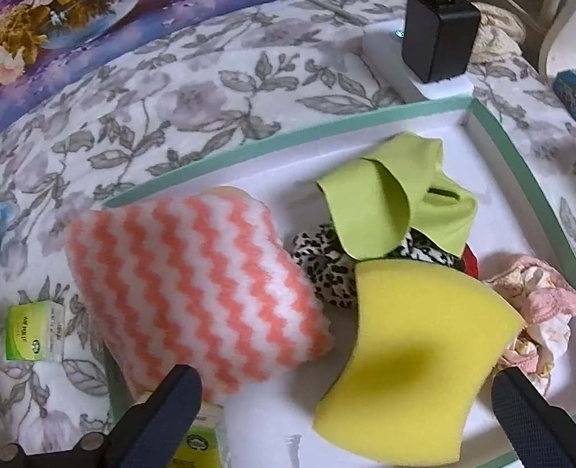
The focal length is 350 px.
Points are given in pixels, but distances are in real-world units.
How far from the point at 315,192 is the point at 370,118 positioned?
0.210 ft

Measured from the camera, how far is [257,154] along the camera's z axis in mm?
237

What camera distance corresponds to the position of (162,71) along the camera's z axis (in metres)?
0.334

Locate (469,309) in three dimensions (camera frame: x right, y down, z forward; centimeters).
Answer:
(7.3, 3.0, 12.5)

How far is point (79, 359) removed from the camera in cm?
22.2

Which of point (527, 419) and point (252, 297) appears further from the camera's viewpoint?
point (252, 297)

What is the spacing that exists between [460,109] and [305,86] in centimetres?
13.3

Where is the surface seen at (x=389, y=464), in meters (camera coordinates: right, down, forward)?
(0.052, 0.127, 0.155)

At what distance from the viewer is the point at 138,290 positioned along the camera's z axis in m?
0.158

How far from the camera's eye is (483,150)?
226 mm

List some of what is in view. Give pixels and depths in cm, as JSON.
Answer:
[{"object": "lime cloth", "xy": [394, 199], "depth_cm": 16.0}, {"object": "white power strip", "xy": [385, 57], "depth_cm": 26.4}, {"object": "pink frilly cloth", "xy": [541, 302], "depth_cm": 13.9}, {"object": "yellow sponge", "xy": [422, 353], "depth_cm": 12.9}, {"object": "orange zigzag sponge cloth", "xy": [190, 286], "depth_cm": 16.6}, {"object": "green-rimmed white tray", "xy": [546, 206], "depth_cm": 17.5}]

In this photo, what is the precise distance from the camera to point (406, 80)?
246 millimetres

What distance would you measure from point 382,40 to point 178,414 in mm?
305

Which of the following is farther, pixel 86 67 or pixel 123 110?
pixel 86 67

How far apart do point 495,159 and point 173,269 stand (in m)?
0.223

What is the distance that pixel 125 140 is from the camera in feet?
1.002

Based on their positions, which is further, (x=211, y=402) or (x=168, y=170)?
(x=168, y=170)

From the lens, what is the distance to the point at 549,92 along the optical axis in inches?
9.74
